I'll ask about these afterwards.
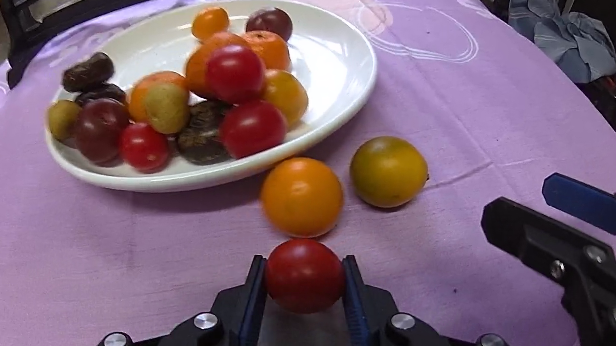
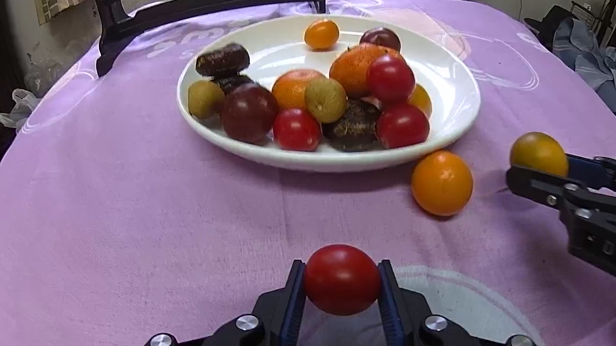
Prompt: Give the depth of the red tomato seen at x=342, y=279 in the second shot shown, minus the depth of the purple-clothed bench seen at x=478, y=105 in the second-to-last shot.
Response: -114 mm

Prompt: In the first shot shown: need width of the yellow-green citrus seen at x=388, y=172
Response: 39 mm

